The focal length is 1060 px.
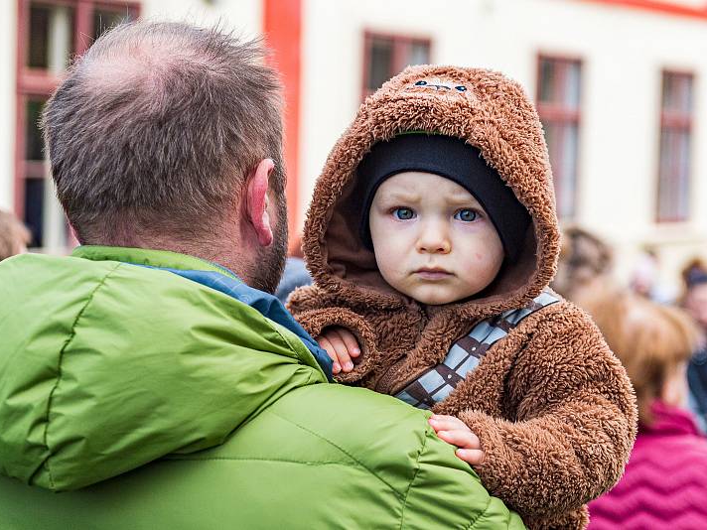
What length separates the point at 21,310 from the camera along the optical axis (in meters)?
1.33

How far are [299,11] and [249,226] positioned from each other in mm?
9801

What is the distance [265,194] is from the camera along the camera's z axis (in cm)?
164

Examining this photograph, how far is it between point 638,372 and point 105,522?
2.03 m

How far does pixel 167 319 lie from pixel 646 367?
207cm

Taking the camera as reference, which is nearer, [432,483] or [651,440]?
[432,483]

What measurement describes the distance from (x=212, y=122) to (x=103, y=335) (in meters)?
0.41

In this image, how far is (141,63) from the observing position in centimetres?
157

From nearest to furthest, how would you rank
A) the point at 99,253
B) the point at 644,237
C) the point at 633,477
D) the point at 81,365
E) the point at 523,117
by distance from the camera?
the point at 81,365 → the point at 99,253 → the point at 523,117 → the point at 633,477 → the point at 644,237

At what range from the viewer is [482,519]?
4.63 ft

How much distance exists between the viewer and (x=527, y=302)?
181 centimetres

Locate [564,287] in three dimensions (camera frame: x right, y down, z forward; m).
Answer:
(0.90, 0.10, 4.52)

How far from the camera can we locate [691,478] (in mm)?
2738

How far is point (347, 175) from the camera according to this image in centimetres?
189

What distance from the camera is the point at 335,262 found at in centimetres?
202

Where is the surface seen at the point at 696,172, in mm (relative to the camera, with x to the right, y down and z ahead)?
(5125, -1387, 15858)

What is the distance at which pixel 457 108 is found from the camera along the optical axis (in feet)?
5.83

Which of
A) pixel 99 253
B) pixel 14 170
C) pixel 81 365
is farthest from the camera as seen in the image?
pixel 14 170

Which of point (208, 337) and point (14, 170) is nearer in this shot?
point (208, 337)

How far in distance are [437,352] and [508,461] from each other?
0.35 meters

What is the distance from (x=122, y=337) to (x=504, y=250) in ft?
2.65

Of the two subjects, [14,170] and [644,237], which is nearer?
[14,170]

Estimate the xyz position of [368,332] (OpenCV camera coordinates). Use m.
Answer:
(0.03, 0.12, 1.90)
